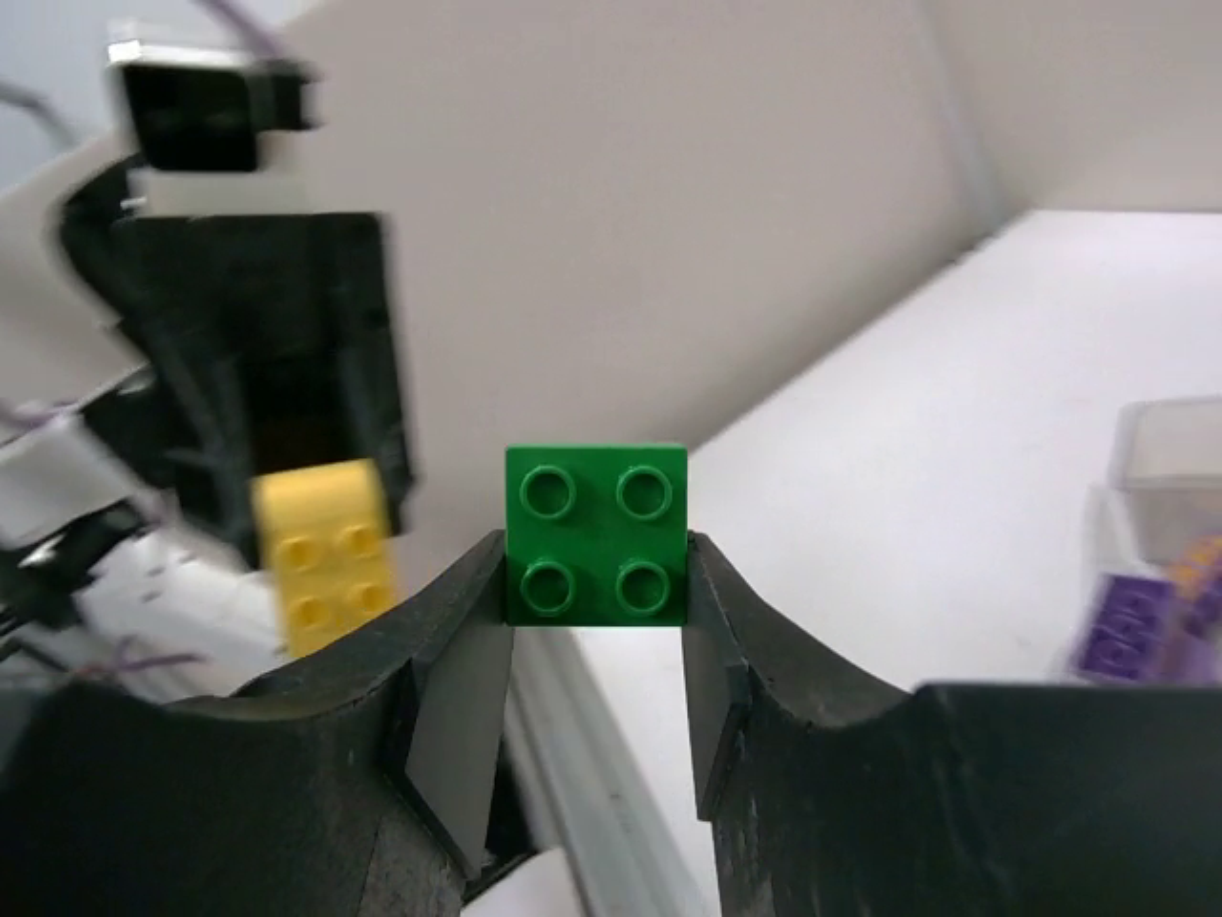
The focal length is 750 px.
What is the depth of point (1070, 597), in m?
0.45
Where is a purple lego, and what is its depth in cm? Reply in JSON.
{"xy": [1131, 631], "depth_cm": 35.2}
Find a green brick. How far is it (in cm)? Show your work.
Position in the image: (596, 514)
Edges: (506, 535), (686, 535)
Size in the image = 686 - 506 = 180 px
Actual size ≈ 3.1 cm
Distance from the camera = focal length × actual size / size in the image = 750 × 3.1 / 180 = 12.9 cm
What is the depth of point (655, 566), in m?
0.13
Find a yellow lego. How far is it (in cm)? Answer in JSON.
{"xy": [319, 516], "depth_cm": 20.6}
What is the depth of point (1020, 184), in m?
0.88
